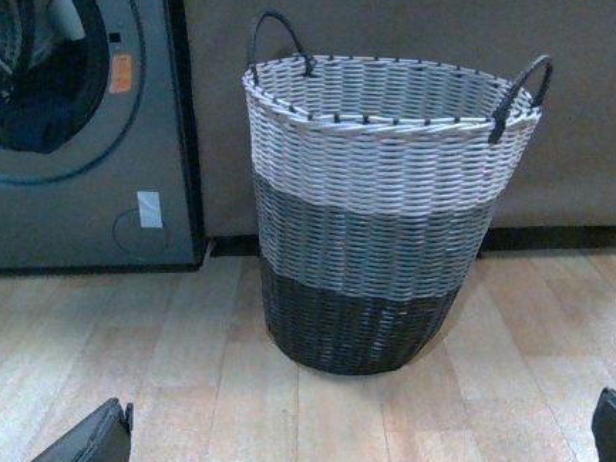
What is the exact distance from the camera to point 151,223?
1.044 m

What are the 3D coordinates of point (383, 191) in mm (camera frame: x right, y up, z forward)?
(95, 49, 722)

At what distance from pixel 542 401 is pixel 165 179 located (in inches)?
28.21

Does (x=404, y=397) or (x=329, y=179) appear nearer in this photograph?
(x=329, y=179)

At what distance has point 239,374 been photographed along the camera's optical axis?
88.6 centimetres

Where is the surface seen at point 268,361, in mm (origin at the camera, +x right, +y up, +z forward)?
(-65, -213, 906)

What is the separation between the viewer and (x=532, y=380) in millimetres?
872

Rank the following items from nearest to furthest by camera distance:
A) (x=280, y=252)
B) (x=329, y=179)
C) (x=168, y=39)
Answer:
(x=329, y=179) < (x=280, y=252) < (x=168, y=39)

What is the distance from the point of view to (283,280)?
2.742 ft

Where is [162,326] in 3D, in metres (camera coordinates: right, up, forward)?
(-0.257, -0.169, 0.988)

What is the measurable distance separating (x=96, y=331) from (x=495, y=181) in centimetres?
70.1

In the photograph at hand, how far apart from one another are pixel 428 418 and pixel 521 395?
15.6 cm

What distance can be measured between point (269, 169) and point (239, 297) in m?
0.358

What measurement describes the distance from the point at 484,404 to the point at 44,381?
68.3 cm

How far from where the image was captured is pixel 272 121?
2.435ft

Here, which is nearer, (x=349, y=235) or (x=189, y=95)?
(x=349, y=235)

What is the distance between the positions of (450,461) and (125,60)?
2.538ft

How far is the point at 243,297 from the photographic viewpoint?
105.8 centimetres

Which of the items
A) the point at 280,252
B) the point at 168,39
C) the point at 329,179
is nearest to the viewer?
the point at 329,179

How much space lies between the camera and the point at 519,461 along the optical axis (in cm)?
72.3

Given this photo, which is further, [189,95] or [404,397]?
[189,95]

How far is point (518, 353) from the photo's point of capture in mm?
927

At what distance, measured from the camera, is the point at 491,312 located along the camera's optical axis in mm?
1021
